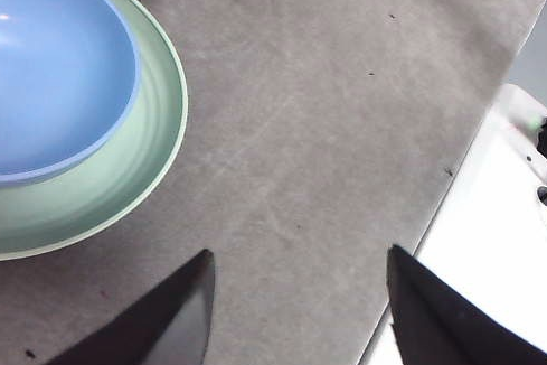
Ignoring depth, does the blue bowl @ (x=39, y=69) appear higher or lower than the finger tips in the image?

higher

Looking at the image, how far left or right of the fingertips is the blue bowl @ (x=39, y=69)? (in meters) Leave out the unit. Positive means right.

-0.155

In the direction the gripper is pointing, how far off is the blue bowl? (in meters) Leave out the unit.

0.190

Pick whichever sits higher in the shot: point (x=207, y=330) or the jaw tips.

the jaw tips

